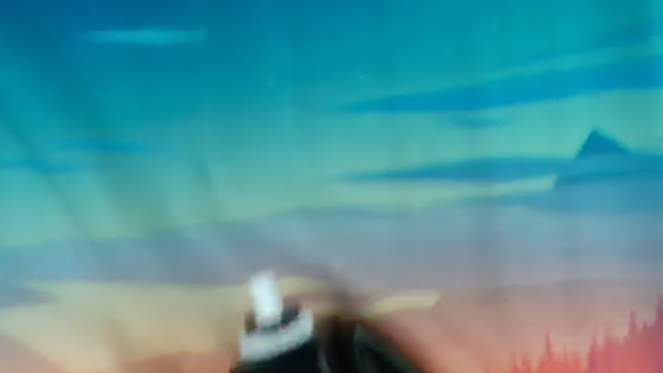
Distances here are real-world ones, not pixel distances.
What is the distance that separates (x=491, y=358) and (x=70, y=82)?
248 mm

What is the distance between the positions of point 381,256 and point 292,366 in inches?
3.54

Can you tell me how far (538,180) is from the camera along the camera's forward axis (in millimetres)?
425

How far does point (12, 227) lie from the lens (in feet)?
1.431

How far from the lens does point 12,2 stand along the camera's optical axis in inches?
16.86

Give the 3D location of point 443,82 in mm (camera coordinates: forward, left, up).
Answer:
(424, -55, 51)

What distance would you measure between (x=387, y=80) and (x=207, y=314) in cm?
14.6

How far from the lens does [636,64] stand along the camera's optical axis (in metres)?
0.419

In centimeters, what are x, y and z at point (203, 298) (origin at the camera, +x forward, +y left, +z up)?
(43.4, 6.3, -5.6)

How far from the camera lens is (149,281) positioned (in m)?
0.435

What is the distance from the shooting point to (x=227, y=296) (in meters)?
0.434

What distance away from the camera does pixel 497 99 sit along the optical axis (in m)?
0.423

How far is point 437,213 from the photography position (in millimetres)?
429

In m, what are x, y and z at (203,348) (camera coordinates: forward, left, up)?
(0.436, 0.064, -0.081)

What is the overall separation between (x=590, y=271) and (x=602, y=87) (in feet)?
0.291

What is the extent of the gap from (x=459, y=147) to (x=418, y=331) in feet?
0.303

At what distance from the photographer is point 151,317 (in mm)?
436

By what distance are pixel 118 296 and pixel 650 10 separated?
29.3 centimetres
